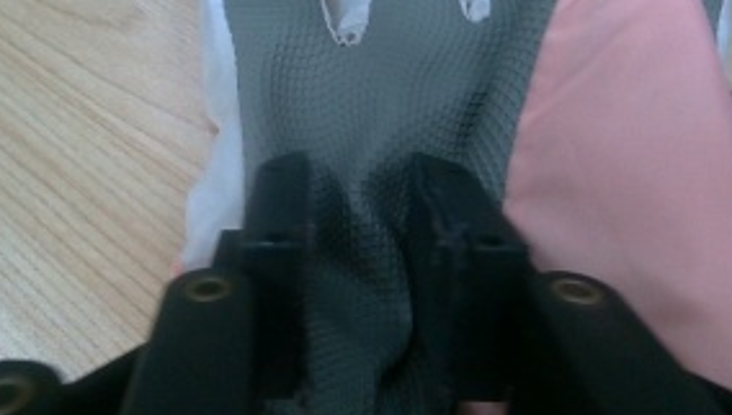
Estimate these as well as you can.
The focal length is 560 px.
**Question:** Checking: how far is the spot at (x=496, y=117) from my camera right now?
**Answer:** about 12 centimetres

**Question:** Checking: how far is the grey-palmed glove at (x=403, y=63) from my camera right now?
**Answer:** about 12 centimetres

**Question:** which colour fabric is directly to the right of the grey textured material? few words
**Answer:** pink fabric

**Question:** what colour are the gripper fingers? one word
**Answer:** Black

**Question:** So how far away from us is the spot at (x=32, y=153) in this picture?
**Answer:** about 12 centimetres

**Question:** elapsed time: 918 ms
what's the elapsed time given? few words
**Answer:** 918 ms

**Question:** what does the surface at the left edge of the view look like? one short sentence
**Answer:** It has a light wood grain with streaky lines.

